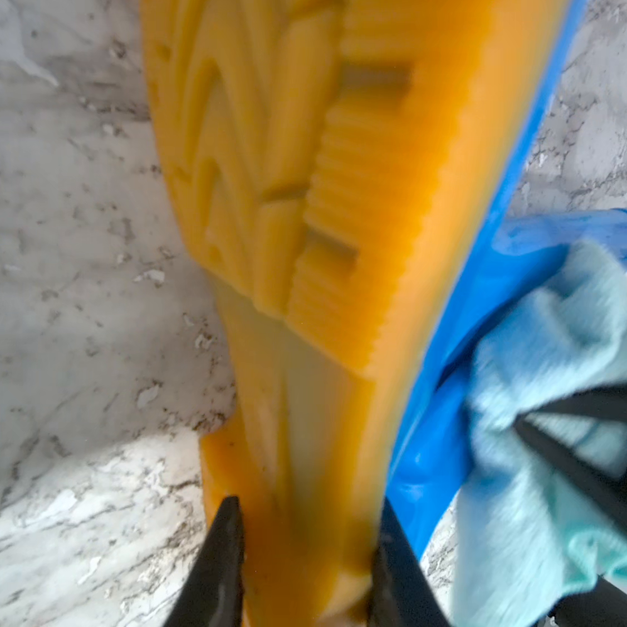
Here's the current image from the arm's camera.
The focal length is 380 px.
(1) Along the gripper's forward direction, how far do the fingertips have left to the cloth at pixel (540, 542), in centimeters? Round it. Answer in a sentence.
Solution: The approach depth from the fingertips to the cloth at pixel (540, 542) is about 4 cm.
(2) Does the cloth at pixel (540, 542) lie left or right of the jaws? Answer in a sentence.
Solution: Relative to the gripper, the cloth at pixel (540, 542) is on the right.
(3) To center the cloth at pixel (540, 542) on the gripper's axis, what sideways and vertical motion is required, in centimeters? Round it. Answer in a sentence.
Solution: The sideways and vertical offset from the gripper's axis to the cloth at pixel (540, 542) is 11 cm to the right and 7 cm down.
